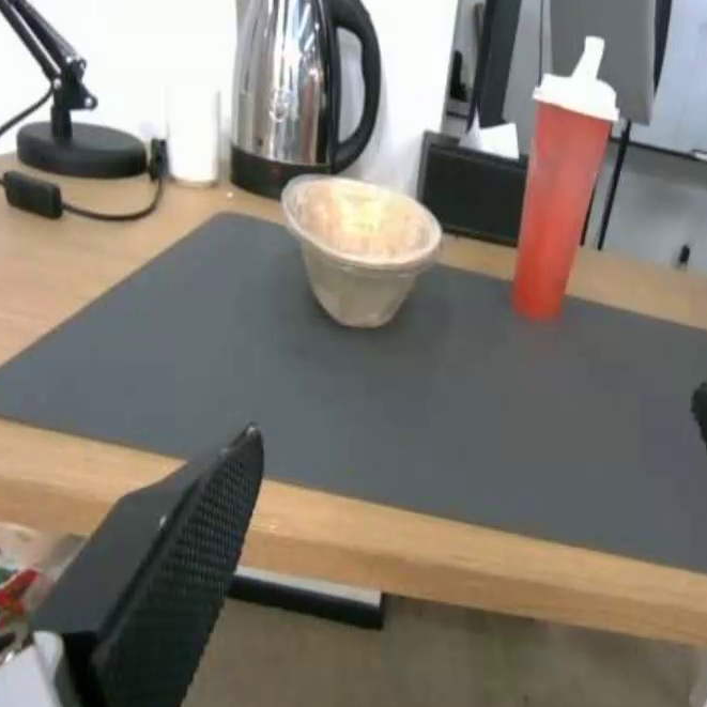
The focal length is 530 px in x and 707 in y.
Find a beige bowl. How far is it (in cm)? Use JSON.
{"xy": [366, 235], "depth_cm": 58.1}
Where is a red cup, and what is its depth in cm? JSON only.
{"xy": [569, 141], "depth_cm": 51.3}
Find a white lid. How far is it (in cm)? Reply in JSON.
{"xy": [583, 93], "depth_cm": 50.5}
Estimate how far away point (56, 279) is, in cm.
44.8
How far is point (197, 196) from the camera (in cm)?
69.7
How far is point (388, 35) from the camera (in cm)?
81.9
